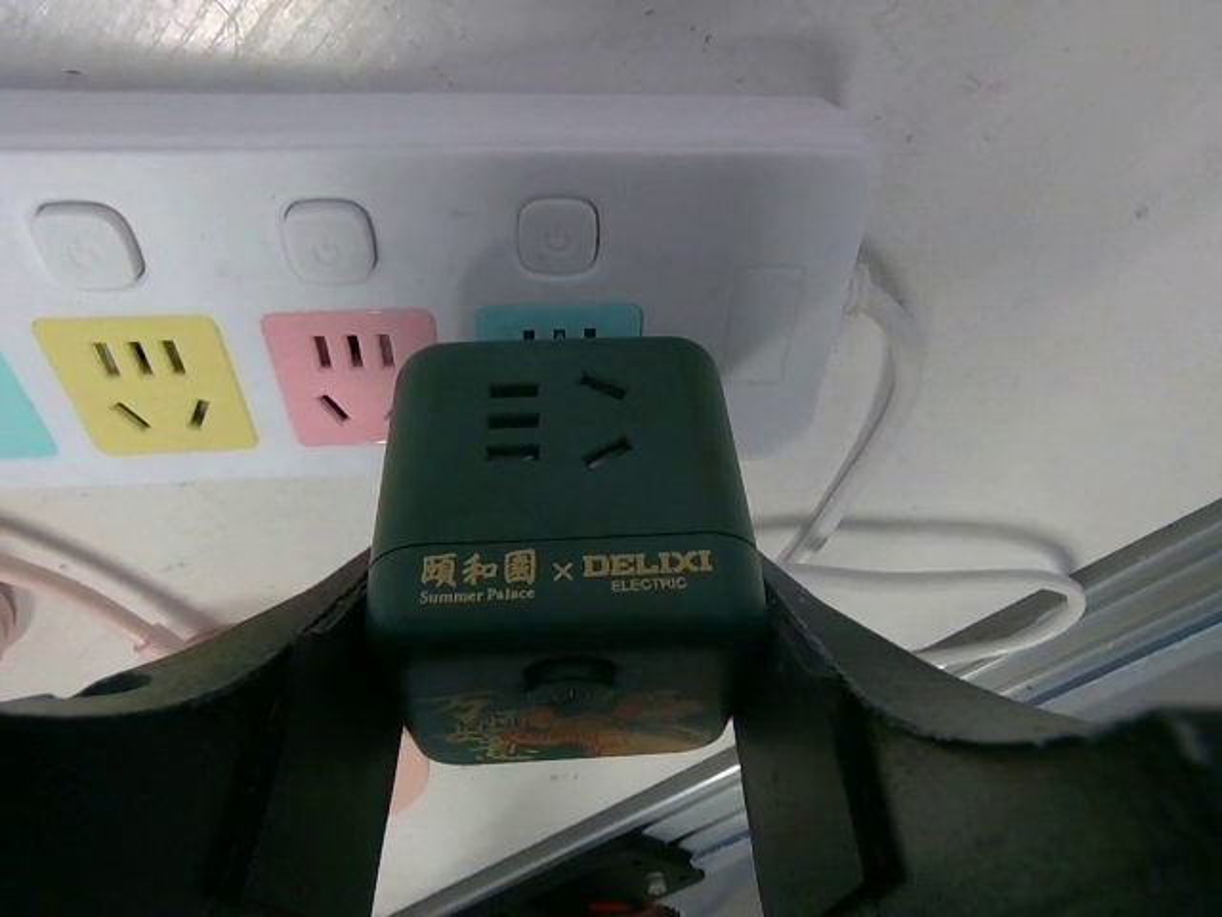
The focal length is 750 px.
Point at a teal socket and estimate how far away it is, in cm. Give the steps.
Location: (558, 321)
Edge pixels: (476, 324), (642, 319)
Apparent span = sqrt((642 - 476)^2 + (324 - 319)^2) = 166 px
Physical span: about 3.4 cm
Depth = focal length * physical span / apparent span = 750 * 3.4 / 166 = 15.4 cm
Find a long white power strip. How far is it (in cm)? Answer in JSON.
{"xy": [230, 193], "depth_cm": 12.9}
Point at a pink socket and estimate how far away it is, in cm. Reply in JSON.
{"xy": [335, 373], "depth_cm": 15.5}
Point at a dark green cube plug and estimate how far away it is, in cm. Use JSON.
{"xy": [554, 459], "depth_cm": 11.2}
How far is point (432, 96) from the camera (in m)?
0.14
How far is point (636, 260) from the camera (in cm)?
14.5
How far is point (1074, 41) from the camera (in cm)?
15.4
